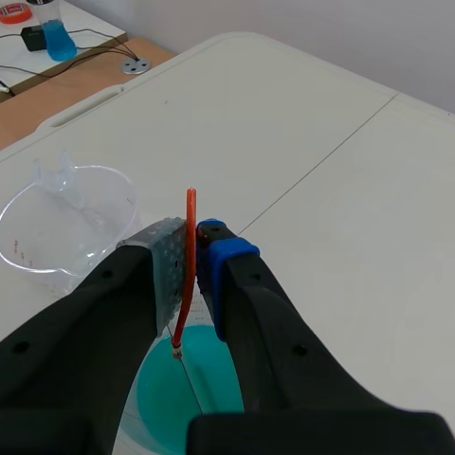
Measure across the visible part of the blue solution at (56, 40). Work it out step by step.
Physical size ≈ 5.8 cm
Opposite edges: (47, 45), (68, 35)
Apparent size = √((68 − 47)² + (45 − 35)²) = 23 px
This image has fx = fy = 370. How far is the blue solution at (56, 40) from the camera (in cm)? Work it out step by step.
Distance from the camera = focal length × physical size ÷ apparent size = 370 × 5.8 ÷ 23 = 93.3 cm
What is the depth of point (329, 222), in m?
0.34
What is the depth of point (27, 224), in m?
0.26
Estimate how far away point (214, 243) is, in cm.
10.8
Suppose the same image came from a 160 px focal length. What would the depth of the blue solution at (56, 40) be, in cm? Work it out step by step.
Distance from the camera = focal length × physical size ÷ apparent size = 160 × 5.8 ÷ 23 = 40.3 cm
